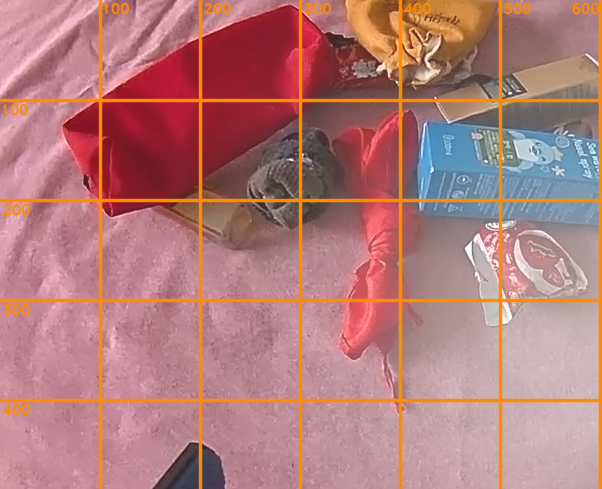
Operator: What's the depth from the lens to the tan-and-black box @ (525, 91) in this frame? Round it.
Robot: 33 cm
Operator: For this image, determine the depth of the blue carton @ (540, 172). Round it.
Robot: 31 cm
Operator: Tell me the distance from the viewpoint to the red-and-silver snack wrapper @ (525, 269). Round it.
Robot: 31 cm
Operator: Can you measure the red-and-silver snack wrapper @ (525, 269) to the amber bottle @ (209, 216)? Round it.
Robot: 21 cm
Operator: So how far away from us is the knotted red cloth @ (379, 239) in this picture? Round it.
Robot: 33 cm
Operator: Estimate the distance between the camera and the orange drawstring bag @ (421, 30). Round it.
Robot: 36 cm
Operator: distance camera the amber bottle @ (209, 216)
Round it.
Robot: 35 cm
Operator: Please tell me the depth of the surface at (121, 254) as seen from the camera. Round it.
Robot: 38 cm
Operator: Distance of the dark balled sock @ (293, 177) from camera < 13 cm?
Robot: No
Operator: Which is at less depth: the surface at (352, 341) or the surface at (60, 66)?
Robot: The surface at (352, 341)
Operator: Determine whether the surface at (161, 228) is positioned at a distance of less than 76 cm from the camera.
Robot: Yes
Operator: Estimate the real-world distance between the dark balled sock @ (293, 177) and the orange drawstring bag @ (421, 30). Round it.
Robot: 15 cm
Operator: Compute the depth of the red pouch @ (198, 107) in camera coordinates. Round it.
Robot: 36 cm
